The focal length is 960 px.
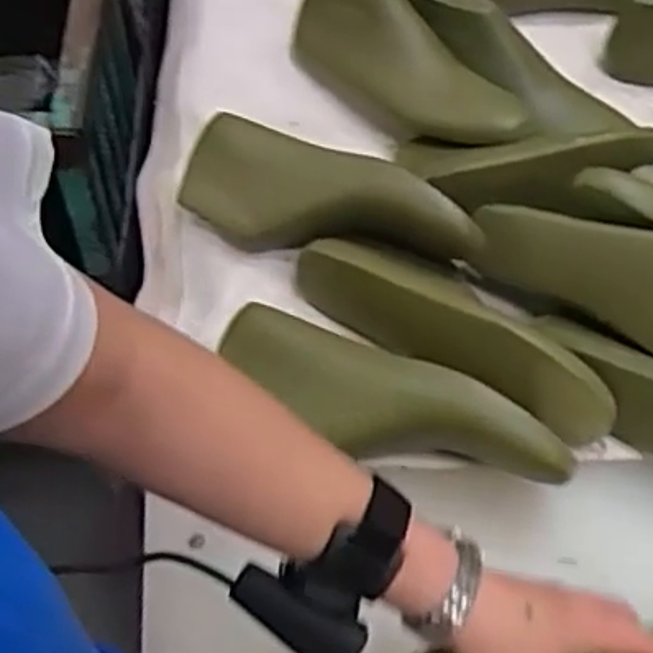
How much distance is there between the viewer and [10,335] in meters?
0.304

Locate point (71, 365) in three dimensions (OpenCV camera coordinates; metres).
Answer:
(-0.089, 0.013, 0.344)

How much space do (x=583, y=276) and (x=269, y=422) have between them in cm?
31.0

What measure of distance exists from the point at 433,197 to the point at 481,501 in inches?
8.13

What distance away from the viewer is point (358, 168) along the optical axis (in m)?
0.678

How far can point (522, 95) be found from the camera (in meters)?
0.782

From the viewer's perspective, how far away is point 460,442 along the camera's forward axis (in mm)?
604

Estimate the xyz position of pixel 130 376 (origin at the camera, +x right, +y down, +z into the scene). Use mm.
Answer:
(-81, 20, 406)

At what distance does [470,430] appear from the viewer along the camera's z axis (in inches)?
23.32

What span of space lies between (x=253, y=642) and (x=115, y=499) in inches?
5.07

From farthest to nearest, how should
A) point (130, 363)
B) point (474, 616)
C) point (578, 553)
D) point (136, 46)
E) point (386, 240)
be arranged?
point (136, 46) → point (386, 240) → point (578, 553) → point (474, 616) → point (130, 363)

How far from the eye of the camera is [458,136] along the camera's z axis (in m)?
0.746

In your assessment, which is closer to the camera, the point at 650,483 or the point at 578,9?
the point at 650,483

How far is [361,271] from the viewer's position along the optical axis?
66.0 centimetres

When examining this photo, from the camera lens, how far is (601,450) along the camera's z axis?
0.647m

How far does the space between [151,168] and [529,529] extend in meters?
0.420

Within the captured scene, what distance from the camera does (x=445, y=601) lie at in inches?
17.65

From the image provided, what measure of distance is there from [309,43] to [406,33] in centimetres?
9.6

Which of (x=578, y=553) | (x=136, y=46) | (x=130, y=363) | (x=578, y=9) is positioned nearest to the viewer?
(x=130, y=363)

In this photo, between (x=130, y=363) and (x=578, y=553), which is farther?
(x=578, y=553)

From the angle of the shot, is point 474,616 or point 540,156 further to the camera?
point 540,156

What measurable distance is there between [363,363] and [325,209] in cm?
13.3

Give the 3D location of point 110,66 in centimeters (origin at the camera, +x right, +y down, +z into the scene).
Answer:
(-22.7, -27.5, 101.4)
